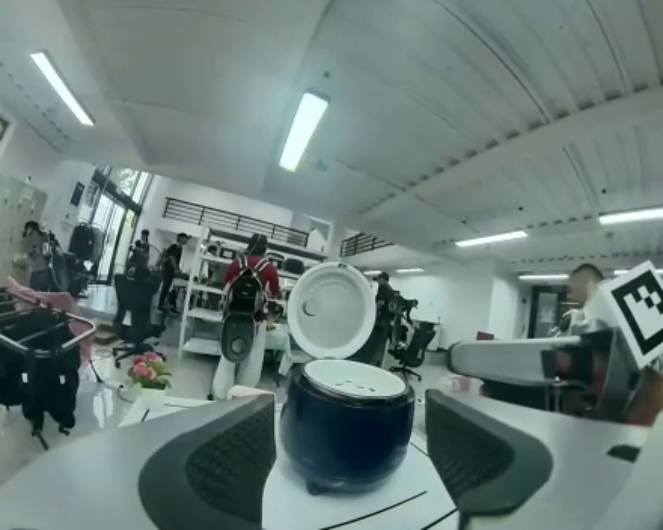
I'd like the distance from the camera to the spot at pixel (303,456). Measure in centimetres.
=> 34.0 centimetres
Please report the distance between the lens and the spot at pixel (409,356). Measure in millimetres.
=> 3574 millimetres
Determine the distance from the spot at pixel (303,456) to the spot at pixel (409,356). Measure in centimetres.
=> 372.3 centimetres
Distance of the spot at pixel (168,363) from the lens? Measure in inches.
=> 92.4 inches
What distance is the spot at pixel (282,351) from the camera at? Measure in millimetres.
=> 2663 millimetres
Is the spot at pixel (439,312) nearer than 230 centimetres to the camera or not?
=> No
